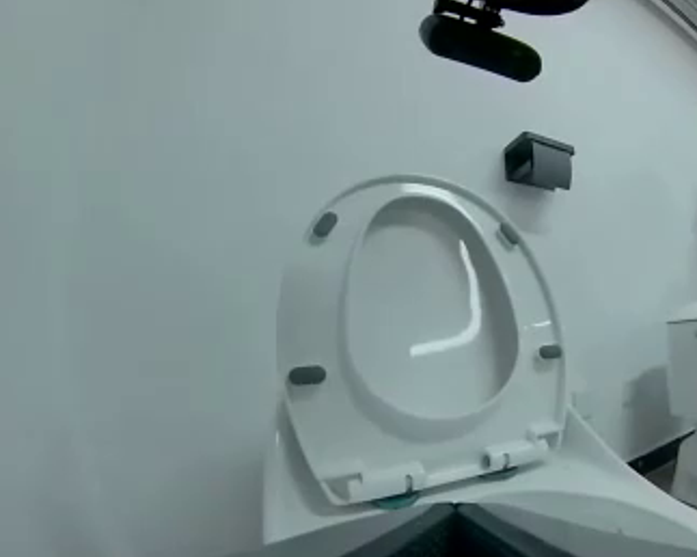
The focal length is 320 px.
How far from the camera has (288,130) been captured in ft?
2.499

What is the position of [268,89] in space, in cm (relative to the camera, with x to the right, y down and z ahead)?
(-20.5, -44.2, 77.5)

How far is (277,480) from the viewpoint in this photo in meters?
0.296

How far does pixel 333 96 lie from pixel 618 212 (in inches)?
36.76

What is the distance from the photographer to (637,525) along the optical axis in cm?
17.8

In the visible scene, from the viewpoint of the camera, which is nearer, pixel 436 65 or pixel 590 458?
pixel 590 458

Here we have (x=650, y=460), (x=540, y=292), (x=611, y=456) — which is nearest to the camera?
(x=611, y=456)

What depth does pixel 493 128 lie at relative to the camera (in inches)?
32.54

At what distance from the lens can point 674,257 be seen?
0.855 metres

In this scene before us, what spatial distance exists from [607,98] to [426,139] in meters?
0.824

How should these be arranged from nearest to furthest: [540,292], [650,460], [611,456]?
1. [611,456]
2. [540,292]
3. [650,460]

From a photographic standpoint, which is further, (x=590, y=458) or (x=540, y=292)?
(x=540, y=292)

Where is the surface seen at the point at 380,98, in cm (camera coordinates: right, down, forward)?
(5.9, -45.2, 80.2)

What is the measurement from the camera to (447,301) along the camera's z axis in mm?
412

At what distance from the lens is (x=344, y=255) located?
0.405 metres

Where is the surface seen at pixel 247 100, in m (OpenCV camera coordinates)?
(-0.249, -0.409, 0.765)

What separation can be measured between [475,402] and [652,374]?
3.228 feet

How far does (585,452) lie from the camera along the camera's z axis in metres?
0.296

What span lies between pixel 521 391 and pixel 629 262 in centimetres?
86.5

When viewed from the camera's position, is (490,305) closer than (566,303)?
Yes

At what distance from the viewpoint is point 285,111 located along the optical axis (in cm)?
77.0

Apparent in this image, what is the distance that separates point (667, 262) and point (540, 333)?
1037 mm

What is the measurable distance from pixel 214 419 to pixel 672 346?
117.9cm
